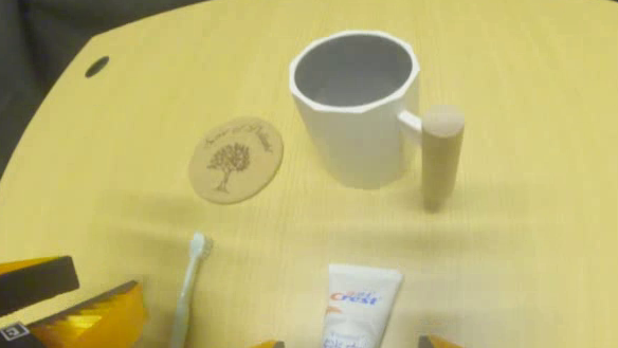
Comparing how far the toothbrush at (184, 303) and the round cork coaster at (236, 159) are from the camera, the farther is the round cork coaster.
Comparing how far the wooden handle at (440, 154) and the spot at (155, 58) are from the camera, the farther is the spot at (155, 58).
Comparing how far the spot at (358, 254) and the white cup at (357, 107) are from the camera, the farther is the spot at (358, 254).
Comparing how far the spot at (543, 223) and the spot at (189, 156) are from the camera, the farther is the spot at (189, 156).
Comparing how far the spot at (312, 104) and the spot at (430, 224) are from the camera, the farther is the spot at (430, 224).
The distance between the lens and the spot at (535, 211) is 22.3 centimetres.
